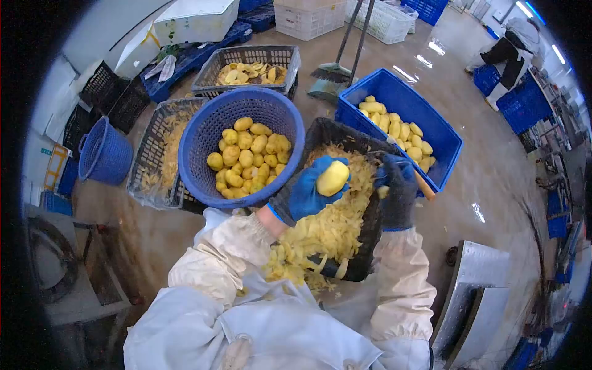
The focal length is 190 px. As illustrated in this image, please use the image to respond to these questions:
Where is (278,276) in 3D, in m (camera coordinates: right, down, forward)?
(-0.097, 0.236, 0.527)

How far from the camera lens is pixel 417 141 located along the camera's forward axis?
0.917m

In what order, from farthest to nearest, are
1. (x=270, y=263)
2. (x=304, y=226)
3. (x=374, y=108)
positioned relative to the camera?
(x=374, y=108), (x=304, y=226), (x=270, y=263)

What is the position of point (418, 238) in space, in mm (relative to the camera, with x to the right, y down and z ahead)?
(213, 81, 325)

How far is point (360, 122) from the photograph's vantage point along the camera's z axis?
29.35 inches

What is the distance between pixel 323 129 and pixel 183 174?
0.536m

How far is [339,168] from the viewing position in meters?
0.357

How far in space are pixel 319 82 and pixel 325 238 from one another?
90.6 centimetres

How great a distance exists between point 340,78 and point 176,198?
1038mm

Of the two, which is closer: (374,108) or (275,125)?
(275,125)

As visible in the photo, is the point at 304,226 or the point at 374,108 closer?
the point at 304,226

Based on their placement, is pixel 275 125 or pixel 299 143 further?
pixel 275 125

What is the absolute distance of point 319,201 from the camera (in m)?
0.380

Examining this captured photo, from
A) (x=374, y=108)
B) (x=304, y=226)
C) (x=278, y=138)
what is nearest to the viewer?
(x=304, y=226)

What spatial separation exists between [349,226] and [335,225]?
0.072 m

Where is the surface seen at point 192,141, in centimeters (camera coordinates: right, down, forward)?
(-44.1, -20.9, 58.8)

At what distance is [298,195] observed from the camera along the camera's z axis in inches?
13.57

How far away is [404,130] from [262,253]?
3.355 feet

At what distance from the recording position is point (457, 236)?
0.909m

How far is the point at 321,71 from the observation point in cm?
91.6

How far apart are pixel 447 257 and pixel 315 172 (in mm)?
1026

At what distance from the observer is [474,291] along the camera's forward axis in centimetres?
65.6

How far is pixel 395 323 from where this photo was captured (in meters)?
0.259
